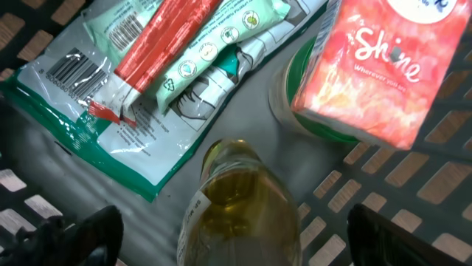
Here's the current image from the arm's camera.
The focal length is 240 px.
How far forward, along the gripper's axis, is the green-rimmed tub at (295, 104) from the tips of the jaws, in inches? -> 1.3
distance gripper fingertips→the barcode at (74, 70), in inches? -> 6.5
is the red-striped packet at (158, 44) on the gripper's right side -> No.
What forward advance puts the fingertips level with the red-striped packet at (158, 44), in inches? -> 3.8
